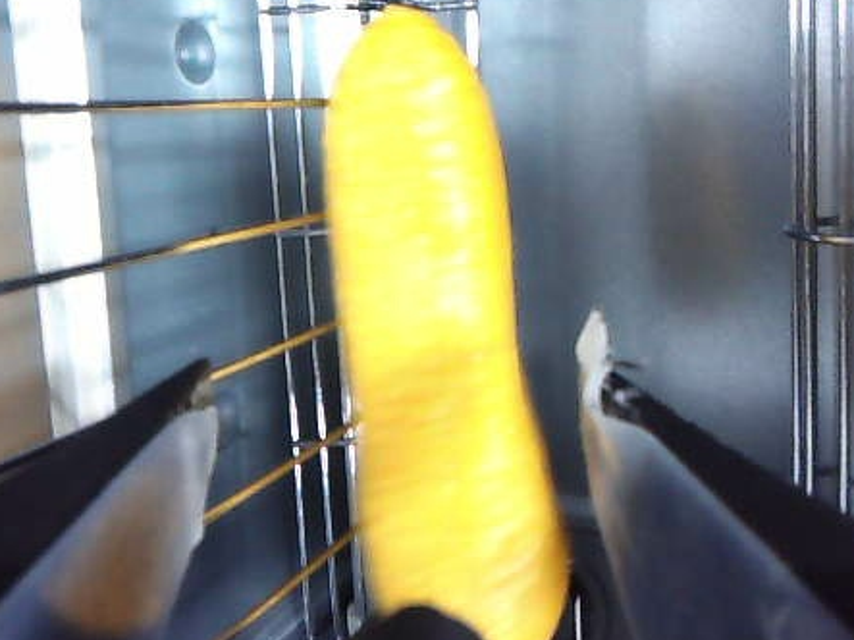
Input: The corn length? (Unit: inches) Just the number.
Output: 3.6
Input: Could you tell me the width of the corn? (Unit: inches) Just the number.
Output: 1.0
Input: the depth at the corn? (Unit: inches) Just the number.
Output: 5.0
